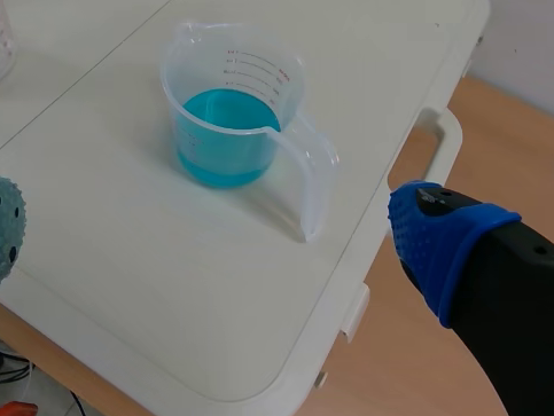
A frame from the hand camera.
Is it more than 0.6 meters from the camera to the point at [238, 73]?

no

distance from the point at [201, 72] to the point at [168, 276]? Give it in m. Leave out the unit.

0.145

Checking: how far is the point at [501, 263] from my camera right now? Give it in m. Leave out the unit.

0.083

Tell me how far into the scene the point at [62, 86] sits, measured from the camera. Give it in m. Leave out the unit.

0.348

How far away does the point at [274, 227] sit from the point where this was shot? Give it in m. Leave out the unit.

0.327

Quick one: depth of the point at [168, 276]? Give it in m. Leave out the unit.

0.296

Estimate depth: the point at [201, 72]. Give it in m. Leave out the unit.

0.315

